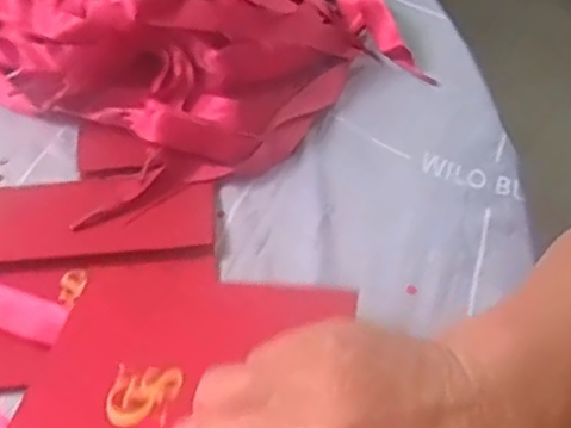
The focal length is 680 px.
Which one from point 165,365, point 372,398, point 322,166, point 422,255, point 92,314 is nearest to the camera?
point 372,398

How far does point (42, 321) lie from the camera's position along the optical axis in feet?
1.149

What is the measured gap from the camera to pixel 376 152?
1.478 feet

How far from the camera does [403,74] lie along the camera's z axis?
19.93 inches

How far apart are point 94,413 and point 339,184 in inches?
7.90

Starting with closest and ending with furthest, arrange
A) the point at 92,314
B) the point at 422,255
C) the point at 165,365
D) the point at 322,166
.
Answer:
the point at 165,365 → the point at 92,314 → the point at 422,255 → the point at 322,166

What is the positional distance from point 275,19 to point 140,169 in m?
0.143

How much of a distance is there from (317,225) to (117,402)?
0.520 ft

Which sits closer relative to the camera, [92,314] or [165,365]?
[165,365]

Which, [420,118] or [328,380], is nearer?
[328,380]

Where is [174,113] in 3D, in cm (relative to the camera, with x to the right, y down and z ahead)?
(-6.9, -6.2, 42.2)

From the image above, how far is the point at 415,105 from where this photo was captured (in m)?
0.488

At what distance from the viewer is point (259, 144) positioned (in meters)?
0.433

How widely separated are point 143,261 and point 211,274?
0.039m

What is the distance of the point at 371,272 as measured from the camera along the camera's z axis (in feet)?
1.275

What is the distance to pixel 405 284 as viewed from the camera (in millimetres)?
381

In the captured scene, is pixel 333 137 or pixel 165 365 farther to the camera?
pixel 333 137

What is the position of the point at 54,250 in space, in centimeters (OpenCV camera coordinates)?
(-12.7, 2.0, 38.3)

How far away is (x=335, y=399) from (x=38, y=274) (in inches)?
8.69

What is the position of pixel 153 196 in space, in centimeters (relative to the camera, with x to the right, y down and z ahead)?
(-7.8, -1.1, 41.0)

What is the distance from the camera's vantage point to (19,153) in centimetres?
45.7

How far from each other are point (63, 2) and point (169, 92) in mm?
99

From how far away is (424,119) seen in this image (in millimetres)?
477
